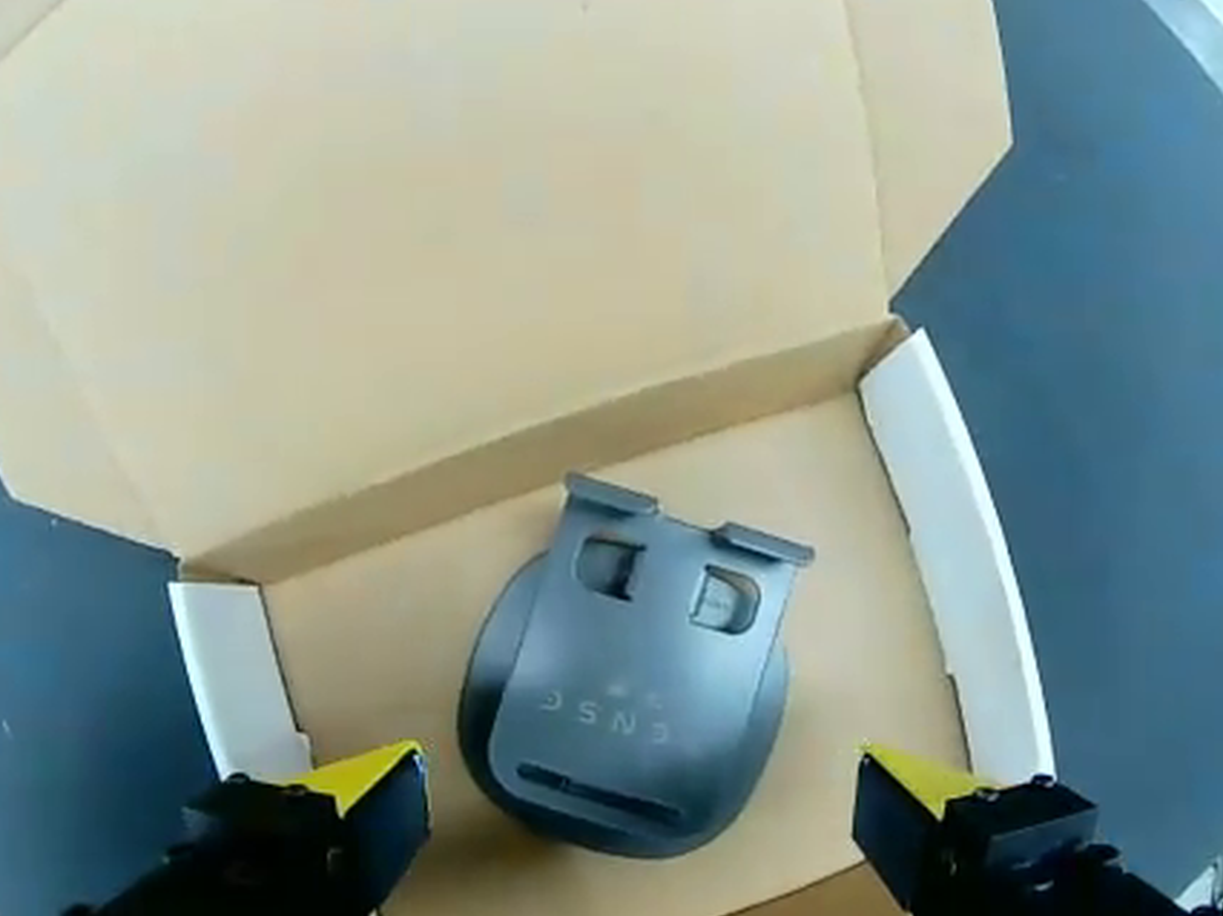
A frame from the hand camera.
<question>What gripper opening do I need for the phone stand?
[a] 0.057 m
[b] 0.117 m
[c] 0.082 m
[d] 0.040 m</question>
<answer>c</answer>
<question>What's the as-the-crow-flies distance from the box seen at (957,541) to the brown lid seen at (443,185)?
[a] 0.635 m
[b] 0.135 m
[c] 0.062 m
[d] 0.292 m</question>
<answer>b</answer>
